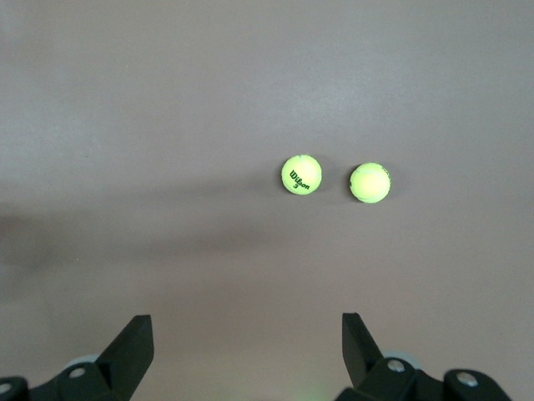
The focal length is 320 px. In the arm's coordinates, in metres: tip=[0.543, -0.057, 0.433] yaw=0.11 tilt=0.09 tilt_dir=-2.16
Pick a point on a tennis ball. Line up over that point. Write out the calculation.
Tennis ball: at (301, 170)
Spot straight below the gripper: (274, 190)
Offset right in the picture ≈ 0.046 m
Offset up in the picture ≈ 0.041 m
Picture right, in the arm's axes = (cos(yaw), sin(yaw)) = (cos(0.11), sin(0.11)) = (0.994, 0.110)
Picture up, in the arm's axes = (-sin(yaw), cos(yaw)) = (-0.110, 0.994)
Move = offset right · picture right + offset up · picture up = 0.046 · (0.994, 0.110) + 0.041 · (-0.110, 0.994) = (0.041, 0.046) m
New position = tip + move = (0.543, -0.057) + (0.041, 0.046) = (0.584, -0.011) m
Length of the move = √(0.041² + 0.046²) = 0.062 m
Lined up before the move (within 0.02 m)? 0.062 ≥ 0.02, so no
